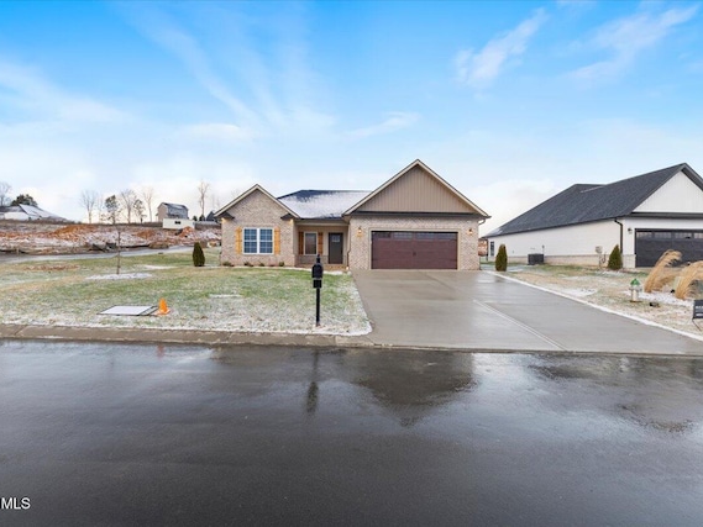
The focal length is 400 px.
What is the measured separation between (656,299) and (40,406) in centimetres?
1608

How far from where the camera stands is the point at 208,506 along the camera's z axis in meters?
2.84

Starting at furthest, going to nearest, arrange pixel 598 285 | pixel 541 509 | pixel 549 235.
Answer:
pixel 549 235 → pixel 598 285 → pixel 541 509

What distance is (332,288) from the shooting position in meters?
14.9

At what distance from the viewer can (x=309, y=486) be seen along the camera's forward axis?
3.06 m

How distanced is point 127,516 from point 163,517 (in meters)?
0.25

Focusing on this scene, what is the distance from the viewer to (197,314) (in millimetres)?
9570

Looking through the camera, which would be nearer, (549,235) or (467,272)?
(467,272)

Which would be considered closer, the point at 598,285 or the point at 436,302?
the point at 436,302

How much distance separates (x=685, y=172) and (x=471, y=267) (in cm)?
1575

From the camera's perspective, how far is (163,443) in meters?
3.71

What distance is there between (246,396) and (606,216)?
29.0m

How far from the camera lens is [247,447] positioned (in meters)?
3.64

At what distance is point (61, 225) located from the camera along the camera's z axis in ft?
179

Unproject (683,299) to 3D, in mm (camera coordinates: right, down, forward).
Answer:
(11018, 1188, 12962)

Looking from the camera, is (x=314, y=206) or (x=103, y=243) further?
(x=103, y=243)

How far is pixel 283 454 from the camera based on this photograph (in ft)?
11.6

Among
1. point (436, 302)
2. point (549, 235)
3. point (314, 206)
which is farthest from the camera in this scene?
point (549, 235)

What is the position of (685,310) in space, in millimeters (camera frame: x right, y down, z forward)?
(9611, 1353, 11264)

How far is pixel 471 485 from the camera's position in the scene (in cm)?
311

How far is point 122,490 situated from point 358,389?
2803 mm

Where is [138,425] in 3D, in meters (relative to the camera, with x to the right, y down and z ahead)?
(-2.14, 1.63, 4.06)

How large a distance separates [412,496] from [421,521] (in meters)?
0.27
